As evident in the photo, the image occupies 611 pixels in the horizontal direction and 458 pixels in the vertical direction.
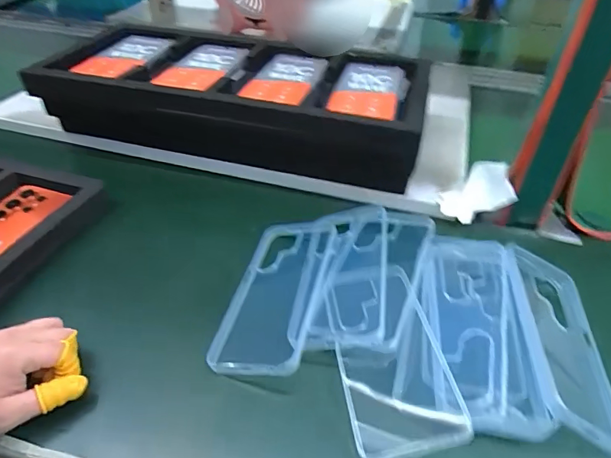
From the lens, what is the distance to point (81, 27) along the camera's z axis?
3.396 ft

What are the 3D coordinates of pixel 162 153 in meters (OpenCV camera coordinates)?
(-0.193, -0.101, 0.588)

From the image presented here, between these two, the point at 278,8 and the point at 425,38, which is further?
the point at 425,38

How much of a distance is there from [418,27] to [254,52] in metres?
0.851

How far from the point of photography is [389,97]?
52.0 centimetres

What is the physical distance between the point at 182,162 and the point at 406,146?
11.82 inches

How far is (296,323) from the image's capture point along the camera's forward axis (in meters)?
0.377

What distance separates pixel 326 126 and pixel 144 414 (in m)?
0.359

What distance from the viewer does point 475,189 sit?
500mm

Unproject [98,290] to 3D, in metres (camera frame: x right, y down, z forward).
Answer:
(-0.214, 0.064, 0.458)

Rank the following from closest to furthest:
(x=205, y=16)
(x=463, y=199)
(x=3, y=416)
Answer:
(x=3, y=416) < (x=463, y=199) < (x=205, y=16)

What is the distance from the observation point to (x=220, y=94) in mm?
498

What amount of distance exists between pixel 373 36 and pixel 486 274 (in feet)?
2.558

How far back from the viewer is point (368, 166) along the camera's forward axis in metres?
0.505

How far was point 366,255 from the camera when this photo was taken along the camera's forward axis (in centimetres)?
44.3

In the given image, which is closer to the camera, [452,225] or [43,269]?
[43,269]

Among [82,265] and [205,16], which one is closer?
[82,265]

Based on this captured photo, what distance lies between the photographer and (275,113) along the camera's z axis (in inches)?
18.69

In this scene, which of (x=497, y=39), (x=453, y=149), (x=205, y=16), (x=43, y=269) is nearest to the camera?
(x=43, y=269)

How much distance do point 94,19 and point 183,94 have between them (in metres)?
0.747

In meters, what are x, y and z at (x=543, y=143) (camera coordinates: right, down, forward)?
(0.237, -0.086, 0.434)

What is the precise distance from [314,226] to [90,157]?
0.343 meters

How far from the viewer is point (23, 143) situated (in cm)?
61.8
